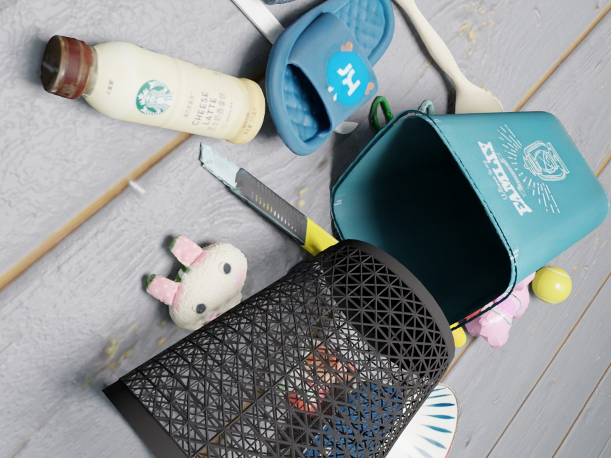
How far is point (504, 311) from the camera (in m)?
0.83
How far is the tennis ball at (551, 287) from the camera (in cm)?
101.2
